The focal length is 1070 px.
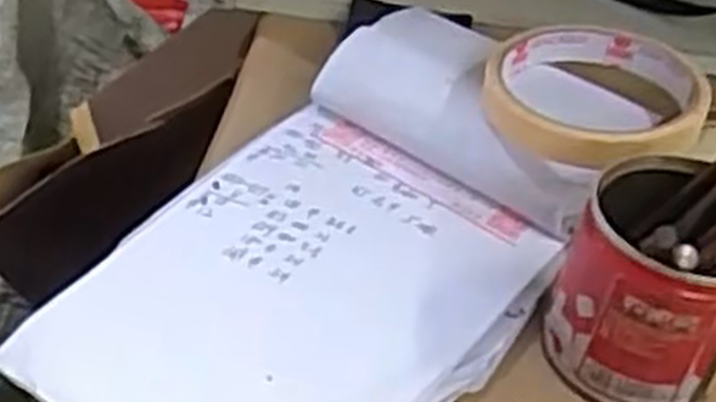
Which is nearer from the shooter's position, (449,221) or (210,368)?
(210,368)

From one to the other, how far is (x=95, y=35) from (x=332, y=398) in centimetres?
70.6

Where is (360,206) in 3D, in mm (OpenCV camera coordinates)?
(1, 2, 446)

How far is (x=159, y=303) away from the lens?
1.302ft

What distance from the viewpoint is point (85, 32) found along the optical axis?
39.20 inches

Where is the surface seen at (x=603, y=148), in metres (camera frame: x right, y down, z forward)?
(0.094, -0.020, 0.434)

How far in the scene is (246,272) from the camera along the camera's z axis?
413 millimetres

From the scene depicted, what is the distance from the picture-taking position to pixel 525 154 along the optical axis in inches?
17.69

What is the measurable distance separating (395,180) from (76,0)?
0.645 meters

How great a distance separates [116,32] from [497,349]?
0.689 meters

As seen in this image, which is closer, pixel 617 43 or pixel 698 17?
pixel 617 43

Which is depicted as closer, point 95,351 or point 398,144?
point 95,351

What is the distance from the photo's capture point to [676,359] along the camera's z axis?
0.374 meters

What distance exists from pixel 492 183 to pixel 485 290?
0.179 ft

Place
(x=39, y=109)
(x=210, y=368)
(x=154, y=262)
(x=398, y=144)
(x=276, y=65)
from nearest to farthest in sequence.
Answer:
(x=210, y=368), (x=154, y=262), (x=398, y=144), (x=276, y=65), (x=39, y=109)

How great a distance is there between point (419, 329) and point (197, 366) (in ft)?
0.274

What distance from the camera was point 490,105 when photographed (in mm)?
462

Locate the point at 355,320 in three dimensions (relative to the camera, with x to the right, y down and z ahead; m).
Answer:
(-0.001, 0.044, 0.398)

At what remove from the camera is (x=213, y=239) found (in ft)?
1.388

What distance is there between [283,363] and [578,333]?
10.4 cm

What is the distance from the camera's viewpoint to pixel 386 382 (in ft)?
1.234

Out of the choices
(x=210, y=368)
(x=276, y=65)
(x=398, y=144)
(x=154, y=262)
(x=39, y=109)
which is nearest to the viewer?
(x=210, y=368)

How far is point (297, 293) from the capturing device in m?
0.406
